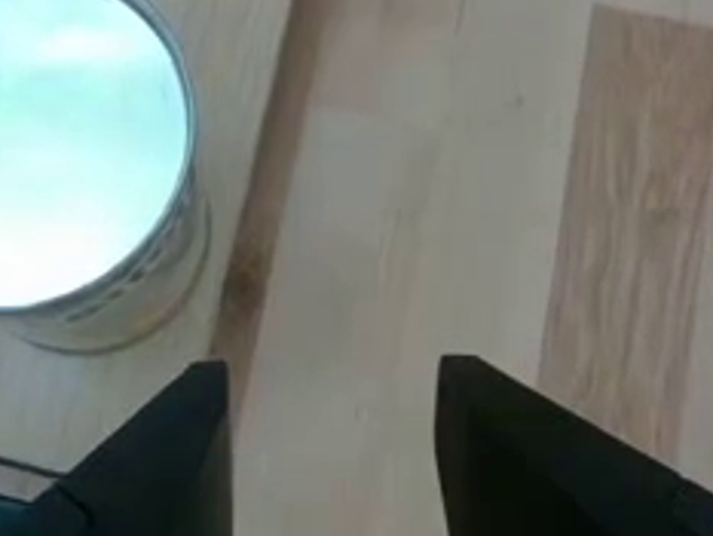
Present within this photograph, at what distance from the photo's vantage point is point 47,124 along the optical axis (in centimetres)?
17.2

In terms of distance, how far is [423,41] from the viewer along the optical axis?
33.4 cm

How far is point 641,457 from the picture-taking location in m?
0.084

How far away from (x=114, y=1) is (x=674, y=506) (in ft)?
0.454

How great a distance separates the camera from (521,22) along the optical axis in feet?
1.114

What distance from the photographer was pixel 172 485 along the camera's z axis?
0.074 m

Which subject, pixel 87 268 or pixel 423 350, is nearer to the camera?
pixel 87 268

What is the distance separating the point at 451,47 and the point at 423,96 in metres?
0.020

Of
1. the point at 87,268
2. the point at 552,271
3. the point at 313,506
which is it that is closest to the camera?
the point at 87,268

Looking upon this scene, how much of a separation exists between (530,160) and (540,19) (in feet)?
0.164

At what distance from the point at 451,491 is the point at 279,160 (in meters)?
0.228

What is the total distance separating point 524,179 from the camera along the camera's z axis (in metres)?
0.330

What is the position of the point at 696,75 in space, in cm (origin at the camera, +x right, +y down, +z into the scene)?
(11.2, -6.5, 34.3)

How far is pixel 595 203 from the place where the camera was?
0.331 m

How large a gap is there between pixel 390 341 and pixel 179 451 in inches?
9.29

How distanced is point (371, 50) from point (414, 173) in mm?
44

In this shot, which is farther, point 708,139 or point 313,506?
point 708,139

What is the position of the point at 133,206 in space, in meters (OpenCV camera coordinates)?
(-0.039, -0.011, 0.170)

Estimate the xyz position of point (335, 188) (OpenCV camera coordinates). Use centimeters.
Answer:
(-0.8, -2.6, 32.1)

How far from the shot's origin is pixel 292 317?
0.312m

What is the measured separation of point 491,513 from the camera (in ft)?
0.298

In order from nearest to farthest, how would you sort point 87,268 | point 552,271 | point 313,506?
point 87,268 → point 313,506 → point 552,271
